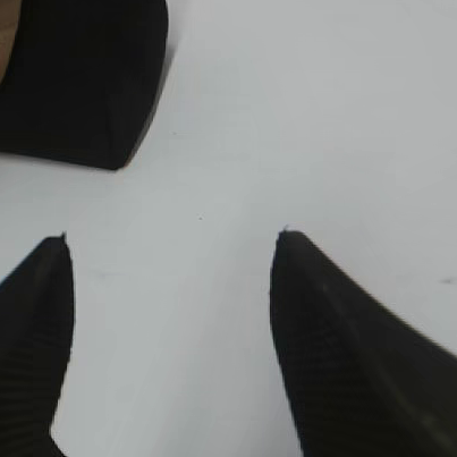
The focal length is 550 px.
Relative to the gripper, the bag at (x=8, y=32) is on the left.
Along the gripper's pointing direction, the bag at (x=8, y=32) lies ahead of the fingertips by 0.255 m.
